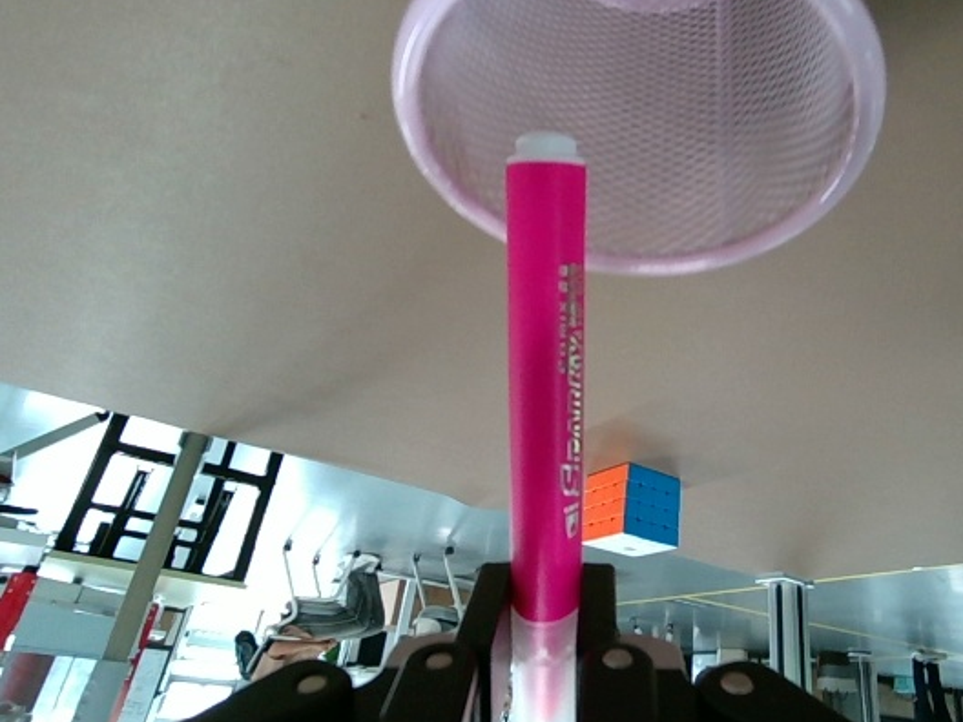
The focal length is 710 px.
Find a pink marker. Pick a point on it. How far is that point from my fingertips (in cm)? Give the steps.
Where the fingertips would meet: at (544, 605), depth ≈ 16.4 cm
Pink marker: at (548, 387), depth ≈ 13.0 cm
Forward = object depth - fingertip depth = 13.0 - 16.4 = -3.4 cm
Right of the fingertips ≈ 0.3 cm
Down from the fingertips ≈ -5.3 cm
Straight-line distance = √(forward² + right² + down²) = √((-3.4)² + 0.3² + (-5.3)²) = 6.3 cm
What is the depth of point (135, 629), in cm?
58.7
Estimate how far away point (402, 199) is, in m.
0.31
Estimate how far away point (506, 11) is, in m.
0.16
